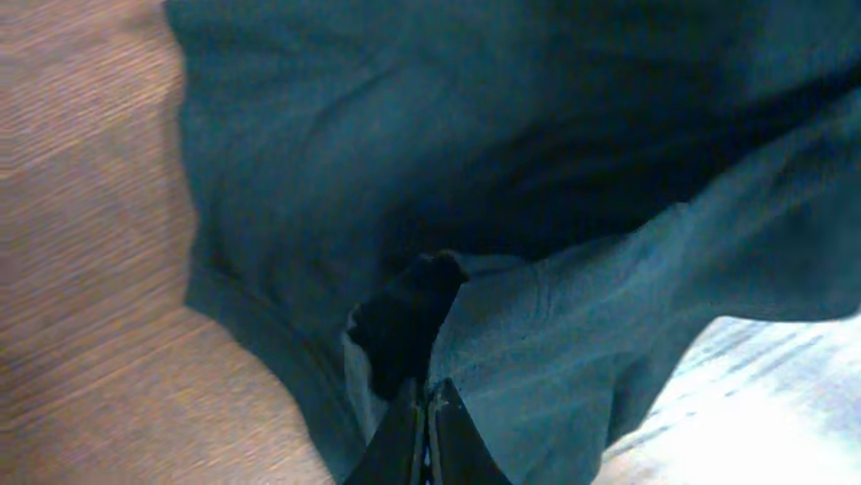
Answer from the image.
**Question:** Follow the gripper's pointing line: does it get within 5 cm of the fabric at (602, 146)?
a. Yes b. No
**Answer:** b.

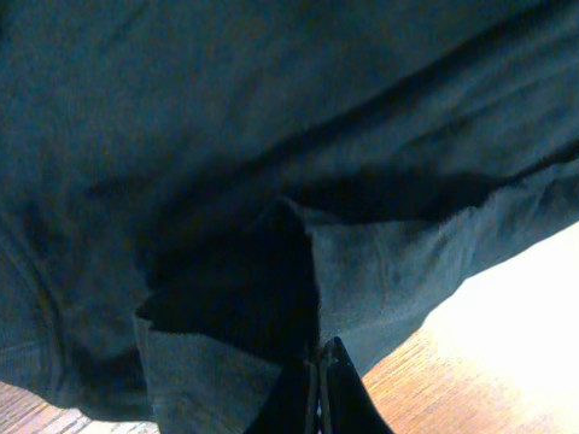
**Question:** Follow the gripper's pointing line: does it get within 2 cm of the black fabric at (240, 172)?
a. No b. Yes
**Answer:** a.

